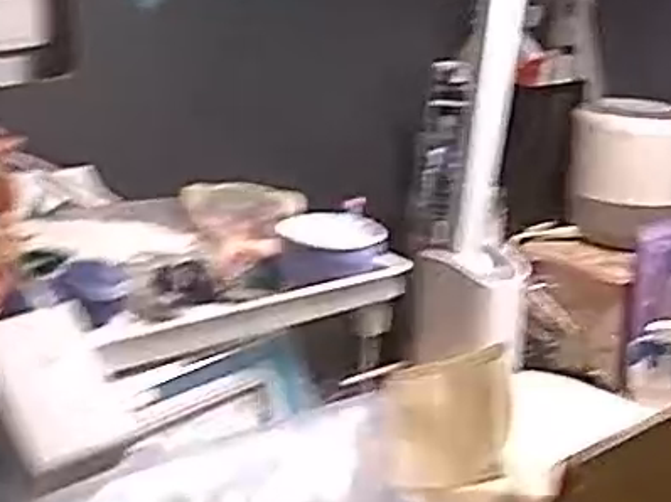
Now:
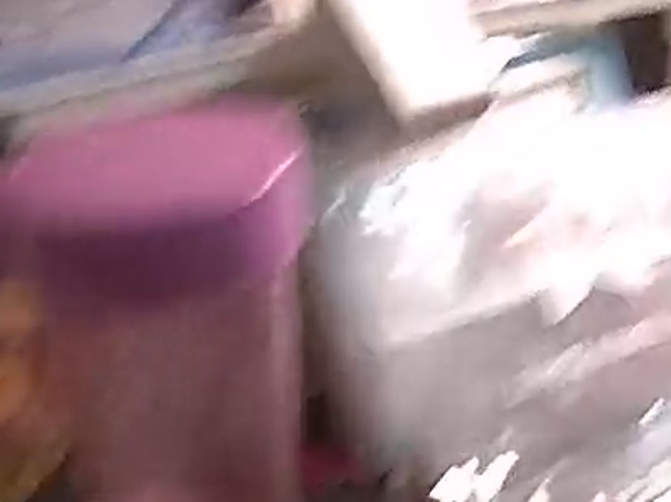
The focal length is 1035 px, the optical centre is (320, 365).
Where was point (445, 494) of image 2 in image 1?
out of view
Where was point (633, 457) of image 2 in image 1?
out of view
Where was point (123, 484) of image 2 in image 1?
out of view
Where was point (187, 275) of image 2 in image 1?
out of view
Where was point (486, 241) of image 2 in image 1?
out of view
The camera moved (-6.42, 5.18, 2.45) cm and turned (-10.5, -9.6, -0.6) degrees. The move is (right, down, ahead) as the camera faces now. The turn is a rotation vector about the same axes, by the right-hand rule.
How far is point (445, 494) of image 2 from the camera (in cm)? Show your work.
Match in image 1: out of view, so can't triangulate
Estimated depth ≈ 32.9 cm
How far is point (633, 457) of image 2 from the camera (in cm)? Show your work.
Match in image 1: out of view, so can't triangulate
Estimated depth ≈ 36.9 cm
